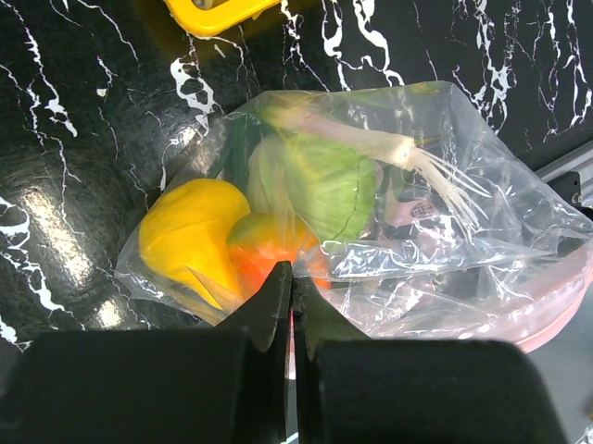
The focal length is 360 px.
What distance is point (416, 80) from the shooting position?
0.352m

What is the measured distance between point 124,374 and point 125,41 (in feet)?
0.924

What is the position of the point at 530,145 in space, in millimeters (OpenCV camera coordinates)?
(283, -97, 435)

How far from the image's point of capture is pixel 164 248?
206mm

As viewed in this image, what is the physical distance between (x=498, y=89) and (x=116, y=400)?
469 mm

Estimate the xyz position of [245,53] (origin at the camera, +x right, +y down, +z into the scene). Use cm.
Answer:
(-4.2, -13.6, 28.4)

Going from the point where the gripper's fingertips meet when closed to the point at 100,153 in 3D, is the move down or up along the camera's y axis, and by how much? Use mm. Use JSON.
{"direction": "up", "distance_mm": 71}

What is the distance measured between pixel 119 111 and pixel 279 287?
21.6 centimetres

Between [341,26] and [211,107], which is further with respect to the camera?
[341,26]

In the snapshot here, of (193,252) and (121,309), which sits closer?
(193,252)

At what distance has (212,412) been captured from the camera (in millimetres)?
30

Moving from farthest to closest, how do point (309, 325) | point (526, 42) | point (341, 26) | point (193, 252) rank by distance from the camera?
point (526, 42) → point (341, 26) → point (193, 252) → point (309, 325)

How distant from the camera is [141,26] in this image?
0.252 meters

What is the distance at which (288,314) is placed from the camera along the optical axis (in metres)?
0.093

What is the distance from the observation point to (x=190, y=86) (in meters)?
0.273

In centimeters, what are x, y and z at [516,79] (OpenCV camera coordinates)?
(24.8, -16.6, 40.5)

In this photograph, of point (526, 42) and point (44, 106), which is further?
point (526, 42)

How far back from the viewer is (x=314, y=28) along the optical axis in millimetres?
302

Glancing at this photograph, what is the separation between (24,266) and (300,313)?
25.3 cm

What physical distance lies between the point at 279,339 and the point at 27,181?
25.5 cm

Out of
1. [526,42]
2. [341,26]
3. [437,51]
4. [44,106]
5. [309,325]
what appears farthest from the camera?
[526,42]

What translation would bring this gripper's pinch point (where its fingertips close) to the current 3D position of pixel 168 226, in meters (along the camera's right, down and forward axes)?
(-0.074, -0.019, 0.061)

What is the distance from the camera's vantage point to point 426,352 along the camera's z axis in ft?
0.108

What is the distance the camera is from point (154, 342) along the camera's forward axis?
0.109ft

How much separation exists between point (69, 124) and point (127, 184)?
0.177 feet

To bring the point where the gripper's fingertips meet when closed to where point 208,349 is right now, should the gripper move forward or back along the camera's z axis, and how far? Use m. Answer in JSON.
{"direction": "back", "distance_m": 0.116}

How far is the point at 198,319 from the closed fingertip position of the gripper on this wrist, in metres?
0.193
